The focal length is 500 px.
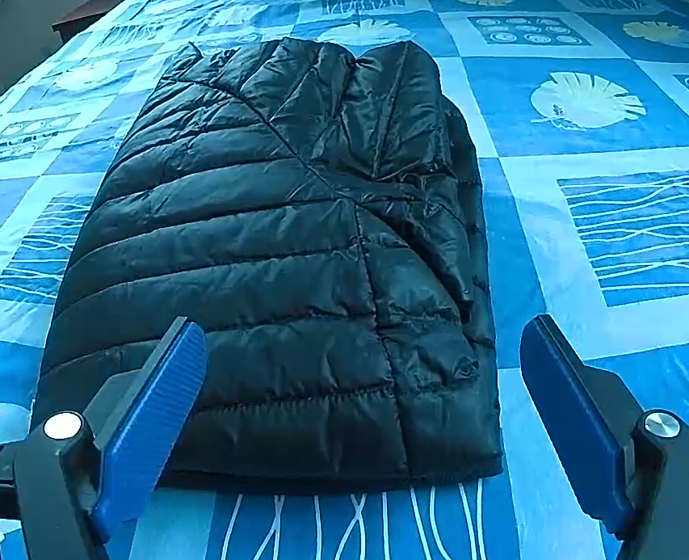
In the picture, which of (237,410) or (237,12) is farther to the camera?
(237,12)

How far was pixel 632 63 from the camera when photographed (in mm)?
539

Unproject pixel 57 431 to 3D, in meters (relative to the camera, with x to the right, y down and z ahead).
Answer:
(-0.050, 0.029, 0.075)

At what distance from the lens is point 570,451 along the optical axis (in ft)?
0.30

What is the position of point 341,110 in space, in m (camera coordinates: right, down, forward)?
(-0.003, -0.114, 0.323)

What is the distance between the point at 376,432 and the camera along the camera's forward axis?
0.641 ft

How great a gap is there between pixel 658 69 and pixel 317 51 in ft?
1.57

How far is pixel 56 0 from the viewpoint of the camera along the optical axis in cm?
170.4

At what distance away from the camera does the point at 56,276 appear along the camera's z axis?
1.235 ft

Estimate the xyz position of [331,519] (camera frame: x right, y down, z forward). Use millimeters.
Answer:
(-8, 126, 239)

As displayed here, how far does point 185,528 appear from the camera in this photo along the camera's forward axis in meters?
0.24

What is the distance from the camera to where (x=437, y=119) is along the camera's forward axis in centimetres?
30.5

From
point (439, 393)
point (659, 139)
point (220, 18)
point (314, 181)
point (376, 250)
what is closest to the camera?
point (439, 393)

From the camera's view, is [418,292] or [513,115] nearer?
[418,292]

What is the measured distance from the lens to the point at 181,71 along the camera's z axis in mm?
419

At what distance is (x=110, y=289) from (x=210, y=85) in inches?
8.32

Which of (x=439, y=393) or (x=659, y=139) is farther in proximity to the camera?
(x=659, y=139)

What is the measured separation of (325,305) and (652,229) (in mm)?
286

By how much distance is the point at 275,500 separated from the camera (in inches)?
9.82

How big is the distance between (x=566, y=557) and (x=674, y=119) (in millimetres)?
464

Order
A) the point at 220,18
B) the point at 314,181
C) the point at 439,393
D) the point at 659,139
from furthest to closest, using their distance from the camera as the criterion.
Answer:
the point at 220,18, the point at 659,139, the point at 314,181, the point at 439,393

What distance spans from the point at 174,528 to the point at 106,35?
1018 millimetres

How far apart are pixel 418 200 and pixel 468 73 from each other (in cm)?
37.7
